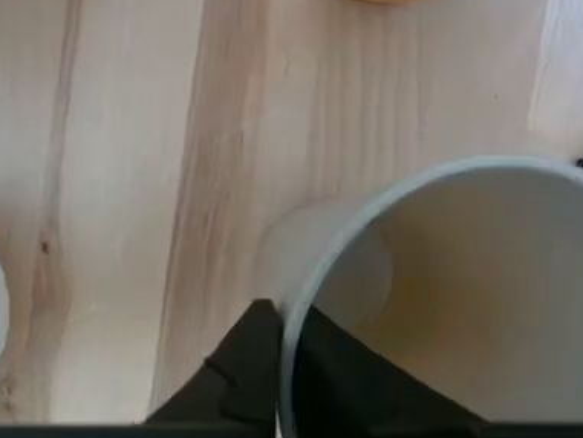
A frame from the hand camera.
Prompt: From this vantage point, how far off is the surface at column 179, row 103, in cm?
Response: 17.8

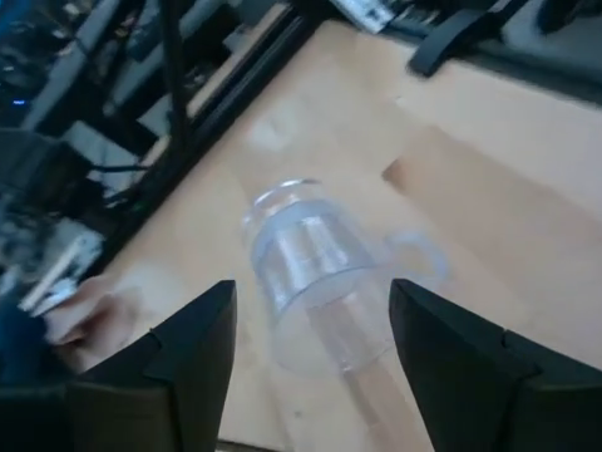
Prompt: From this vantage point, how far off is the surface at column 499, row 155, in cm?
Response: 23.0

